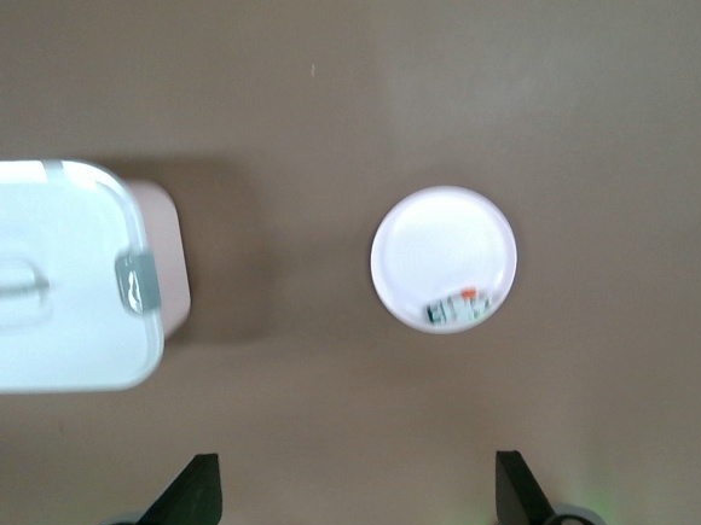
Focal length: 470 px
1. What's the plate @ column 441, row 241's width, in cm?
Just about 18.7 centimetres.
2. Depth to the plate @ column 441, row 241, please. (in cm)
59.5 centimetres.
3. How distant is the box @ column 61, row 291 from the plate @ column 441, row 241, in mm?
Somewhere around 427 millimetres.
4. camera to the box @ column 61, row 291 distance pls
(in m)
Around 0.481 metres.
